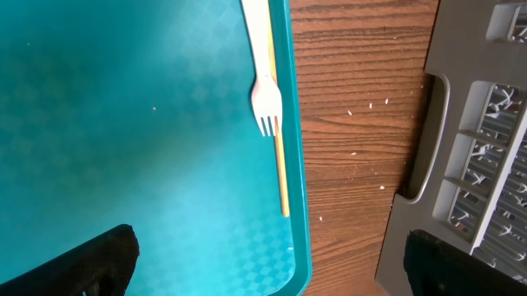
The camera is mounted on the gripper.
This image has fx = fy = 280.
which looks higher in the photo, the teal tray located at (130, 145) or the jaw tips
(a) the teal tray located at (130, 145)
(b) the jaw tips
a
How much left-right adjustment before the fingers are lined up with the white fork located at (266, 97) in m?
0.004 m to the left
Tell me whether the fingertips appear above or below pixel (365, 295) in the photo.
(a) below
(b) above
b
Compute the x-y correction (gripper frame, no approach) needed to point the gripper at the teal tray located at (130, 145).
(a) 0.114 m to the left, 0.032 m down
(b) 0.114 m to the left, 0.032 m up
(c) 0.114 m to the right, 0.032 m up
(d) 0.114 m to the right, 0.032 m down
a
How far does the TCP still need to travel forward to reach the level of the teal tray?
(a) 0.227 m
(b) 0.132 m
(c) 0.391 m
b
